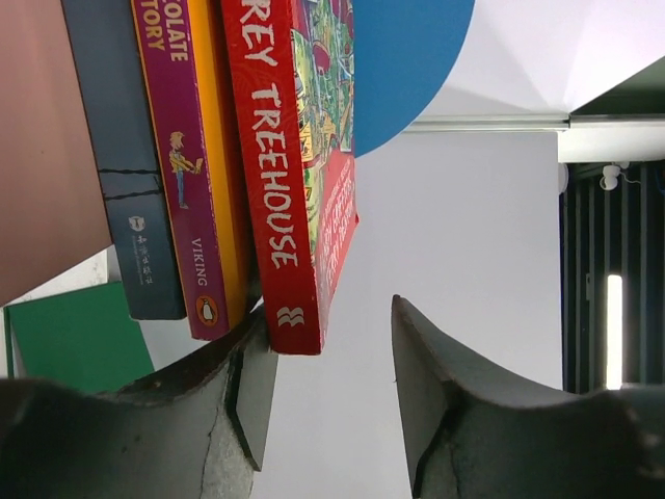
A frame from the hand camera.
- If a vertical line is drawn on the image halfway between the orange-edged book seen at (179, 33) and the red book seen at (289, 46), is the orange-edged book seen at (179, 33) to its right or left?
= left
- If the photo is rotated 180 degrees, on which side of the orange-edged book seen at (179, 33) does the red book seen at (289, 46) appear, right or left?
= left
